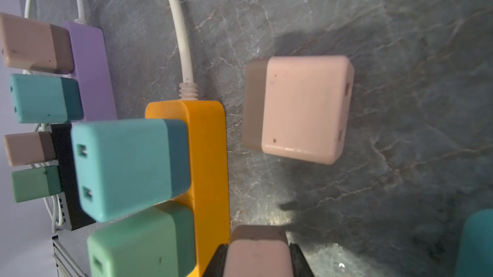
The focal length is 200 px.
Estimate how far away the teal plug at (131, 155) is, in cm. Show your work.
Actual size ≈ 4.0 cm
Endpoints: (128, 119), (136, 211)
Size in the image = √((136 − 128)² + (211 − 119)²) = 92 px
Depth = focal length × actual size / size in the image = 200 × 4.0 / 92 = 8.7 cm
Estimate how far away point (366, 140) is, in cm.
9.2
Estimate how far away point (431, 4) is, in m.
0.074
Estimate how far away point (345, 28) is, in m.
0.091
